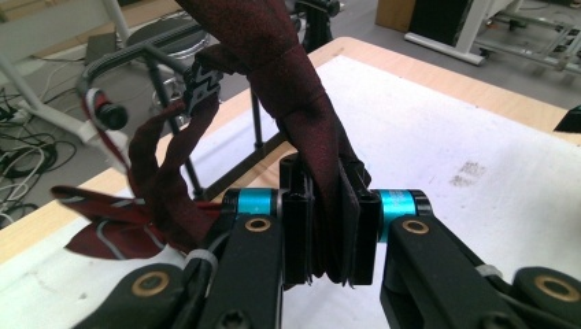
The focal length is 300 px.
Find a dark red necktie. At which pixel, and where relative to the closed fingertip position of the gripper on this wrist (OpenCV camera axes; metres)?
[302, 103], offset (-0.007, -0.025, -0.024)

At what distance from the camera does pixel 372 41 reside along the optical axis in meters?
2.004

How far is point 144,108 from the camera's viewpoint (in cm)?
154.2

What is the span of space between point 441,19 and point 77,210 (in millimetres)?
2169

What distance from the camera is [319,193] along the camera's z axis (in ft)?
0.294

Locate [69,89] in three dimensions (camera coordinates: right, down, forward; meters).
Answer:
(-1.257, -0.419, 1.678)

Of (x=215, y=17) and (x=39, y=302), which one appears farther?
(x=39, y=302)

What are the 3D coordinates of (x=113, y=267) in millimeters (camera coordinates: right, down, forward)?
(-170, 101, 283)

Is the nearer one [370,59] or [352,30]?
[370,59]

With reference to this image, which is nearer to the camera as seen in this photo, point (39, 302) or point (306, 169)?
point (306, 169)

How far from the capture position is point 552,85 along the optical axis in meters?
1.632

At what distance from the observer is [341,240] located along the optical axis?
9.0 cm

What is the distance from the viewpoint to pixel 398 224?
0.072 metres

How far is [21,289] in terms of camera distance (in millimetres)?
269

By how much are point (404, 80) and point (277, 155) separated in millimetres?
281

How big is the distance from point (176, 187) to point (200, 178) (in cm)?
20.4

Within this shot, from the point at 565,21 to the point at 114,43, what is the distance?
9.973 feet

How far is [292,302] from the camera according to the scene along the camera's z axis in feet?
0.839
